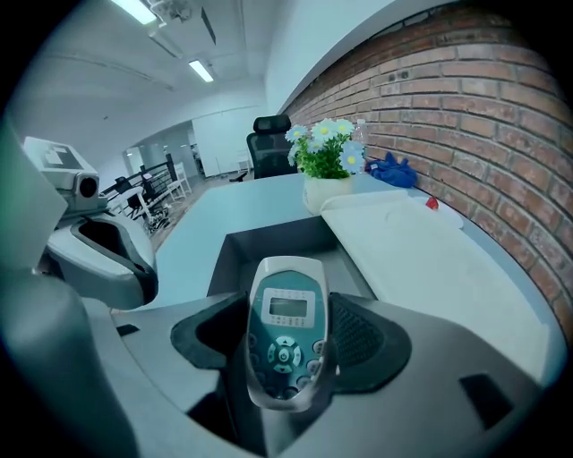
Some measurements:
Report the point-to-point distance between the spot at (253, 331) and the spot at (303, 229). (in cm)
Roughly 11.7 cm in a straight line.
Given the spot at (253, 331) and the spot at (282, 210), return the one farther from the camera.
The spot at (282, 210), it's more distant.
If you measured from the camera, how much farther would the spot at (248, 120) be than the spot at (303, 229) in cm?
Roughly 312.6 cm farther from the camera.
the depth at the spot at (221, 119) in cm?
The camera is 313.0 cm from the spot at (221, 119).
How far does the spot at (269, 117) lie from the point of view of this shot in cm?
It's about 106.1 cm away.
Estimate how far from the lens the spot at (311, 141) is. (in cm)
19.7 cm, roughly.
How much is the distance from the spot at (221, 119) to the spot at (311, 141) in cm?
471.1 cm or so.
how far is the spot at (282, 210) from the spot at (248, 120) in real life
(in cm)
The distance is about 448.2 cm.
